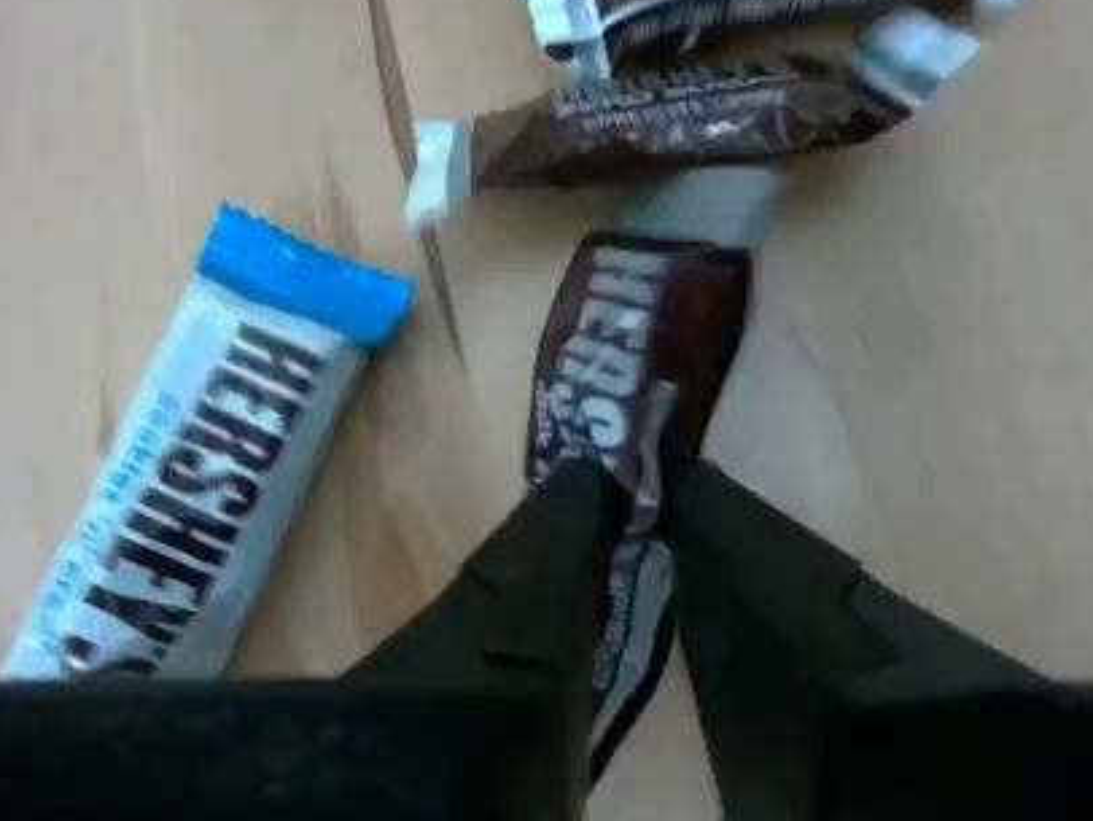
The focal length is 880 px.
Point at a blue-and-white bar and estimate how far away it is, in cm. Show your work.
Pixel: (200, 485)
Opposite edges: (120, 436), (292, 519)
Size in the image = sqrt((292 - 120)^2 + (519 - 436)^2) = 191 px
Actual size: about 2.6 cm
Depth = focal length * actual size / size in the image = 880 * 2.6 / 191 = 12.0 cm
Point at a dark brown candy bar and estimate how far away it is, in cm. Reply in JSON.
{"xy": [636, 351], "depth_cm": 11.2}
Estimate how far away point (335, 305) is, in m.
0.12
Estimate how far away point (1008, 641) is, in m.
0.12
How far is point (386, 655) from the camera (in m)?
0.06
